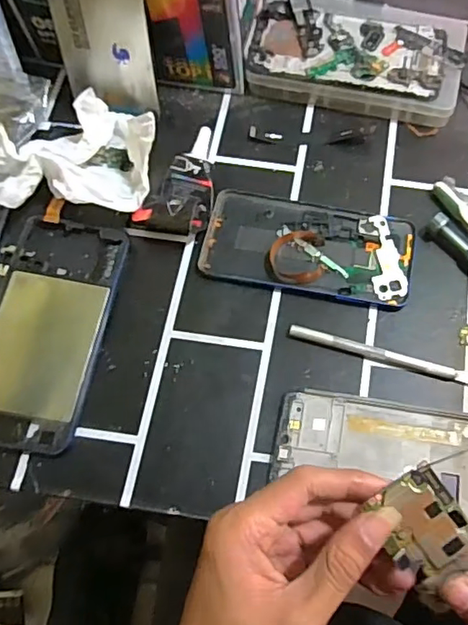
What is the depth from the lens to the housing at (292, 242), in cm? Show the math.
Edge pixels: (204, 233), (410, 269)
True size parallel to the image plane: about 15.6 cm
Apparent size = sqrt((410 - 204)^2 + (269 - 233)^2) = 209 px
Focal length: about 540 px
Depth = focal length * true size / apparent size = 540 * 15.6 / 209 = 40.3 cm
